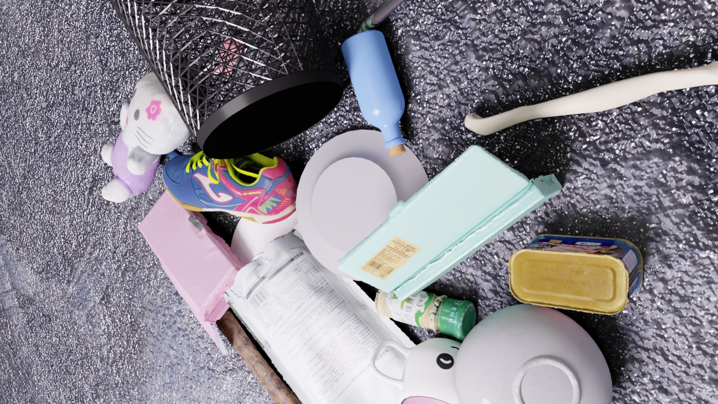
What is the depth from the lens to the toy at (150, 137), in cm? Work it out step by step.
Edge pixels: (174, 104), (101, 194)
Physical size across the line of sight ≈ 17.1 cm
Size in the image = √((174 − 101)² + (194 − 104)²) = 116 px
Focal length ≈ 510 px
Distance = focal length × physical size ÷ size in the image = 510 × 17.1 ÷ 116 = 75.2 cm
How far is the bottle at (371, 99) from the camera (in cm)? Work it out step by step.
Edge pixels: (359, 32), (398, 154)
Physical size across the line of sight ≈ 13.7 cm
Size in the image = √((398 − 359)² + (154 − 32)²) = 128 px
Distance = focal length × physical size ÷ size in the image = 510 × 13.7 ÷ 128 = 54.6 cm
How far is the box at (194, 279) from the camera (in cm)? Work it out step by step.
Edge pixels: (138, 224), (227, 352)
Physical size across the line of sight ≈ 23.3 cm
Size in the image = √((227 − 138)² + (352 − 224)²) = 156 px
Distance = focal length × physical size ÷ size in the image = 510 × 23.3 ÷ 156 = 76.2 cm
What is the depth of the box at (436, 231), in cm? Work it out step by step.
Edge pixels: (339, 269), (560, 185)
Physical size across the line of sight ≈ 22.0 cm
Size in the image = √((560 − 339)² + (269 − 185)²) = 236 px
Distance = focal length × physical size ÷ size in the image = 510 × 22.0 ÷ 236 = 47.5 cm
